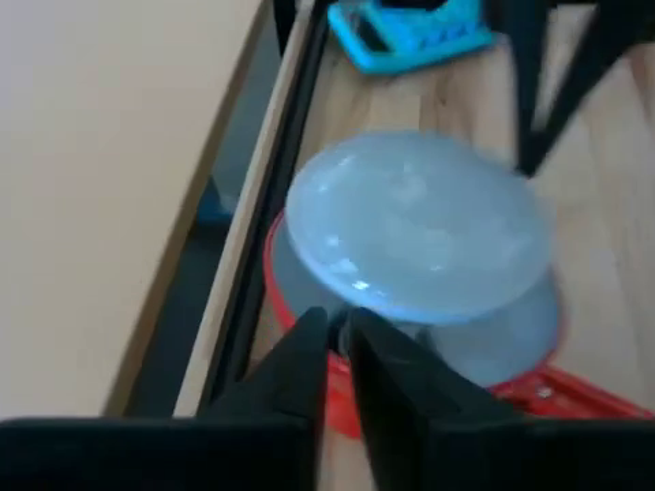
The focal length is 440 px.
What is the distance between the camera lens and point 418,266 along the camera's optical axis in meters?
0.147

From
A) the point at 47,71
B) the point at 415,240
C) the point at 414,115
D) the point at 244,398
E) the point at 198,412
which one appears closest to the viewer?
the point at 244,398

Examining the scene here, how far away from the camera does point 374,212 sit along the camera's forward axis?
15.9 cm

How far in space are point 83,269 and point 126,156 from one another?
0.122 m

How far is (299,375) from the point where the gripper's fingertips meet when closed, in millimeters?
41

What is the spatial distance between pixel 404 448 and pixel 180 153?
1.228 feet

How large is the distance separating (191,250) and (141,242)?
0.041 metres

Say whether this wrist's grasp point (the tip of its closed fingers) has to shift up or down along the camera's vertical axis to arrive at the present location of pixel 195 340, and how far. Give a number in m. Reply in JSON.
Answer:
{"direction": "down", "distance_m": 0.046}

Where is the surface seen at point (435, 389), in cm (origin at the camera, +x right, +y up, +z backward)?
(1.6, -2.1, -6.6)

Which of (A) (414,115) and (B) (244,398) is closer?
(B) (244,398)

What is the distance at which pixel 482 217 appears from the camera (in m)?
0.161

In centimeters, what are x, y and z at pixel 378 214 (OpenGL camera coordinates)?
(1.8, 1.1, -15.8)

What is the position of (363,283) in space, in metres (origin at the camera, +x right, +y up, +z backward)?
(0.011, -0.012, -0.141)

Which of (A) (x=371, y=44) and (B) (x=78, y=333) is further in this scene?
(A) (x=371, y=44)

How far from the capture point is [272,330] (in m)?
0.309

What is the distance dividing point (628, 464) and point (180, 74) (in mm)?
502

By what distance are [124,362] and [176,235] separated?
0.106 m

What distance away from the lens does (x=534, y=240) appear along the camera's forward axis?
0.157 metres

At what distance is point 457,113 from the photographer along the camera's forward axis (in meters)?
0.408

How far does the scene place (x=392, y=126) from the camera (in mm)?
405

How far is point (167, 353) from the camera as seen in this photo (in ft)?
0.999

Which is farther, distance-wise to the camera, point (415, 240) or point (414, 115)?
point (414, 115)

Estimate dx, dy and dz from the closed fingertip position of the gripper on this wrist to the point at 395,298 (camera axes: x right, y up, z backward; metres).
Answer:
(0.018, 0.004, -0.029)

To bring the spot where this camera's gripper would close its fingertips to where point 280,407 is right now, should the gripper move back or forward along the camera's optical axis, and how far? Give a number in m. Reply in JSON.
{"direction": "back", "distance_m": 0.051}

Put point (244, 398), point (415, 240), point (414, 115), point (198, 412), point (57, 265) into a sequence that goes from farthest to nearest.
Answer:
point (414, 115), point (57, 265), point (198, 412), point (415, 240), point (244, 398)

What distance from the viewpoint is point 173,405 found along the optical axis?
11.19 inches

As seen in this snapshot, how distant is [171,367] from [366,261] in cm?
21.1
